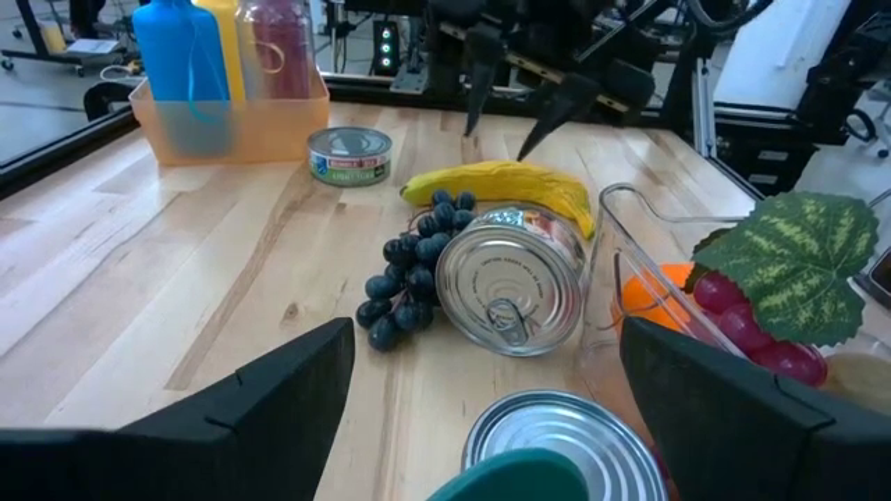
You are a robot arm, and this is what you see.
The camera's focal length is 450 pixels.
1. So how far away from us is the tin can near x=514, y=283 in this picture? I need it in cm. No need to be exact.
25 centimeters
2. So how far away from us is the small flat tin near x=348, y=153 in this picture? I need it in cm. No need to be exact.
45 centimeters
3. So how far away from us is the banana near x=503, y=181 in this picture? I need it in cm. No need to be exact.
44 centimeters
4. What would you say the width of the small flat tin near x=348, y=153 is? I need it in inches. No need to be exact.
3 inches
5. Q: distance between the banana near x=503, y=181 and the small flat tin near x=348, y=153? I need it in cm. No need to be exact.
15 centimeters
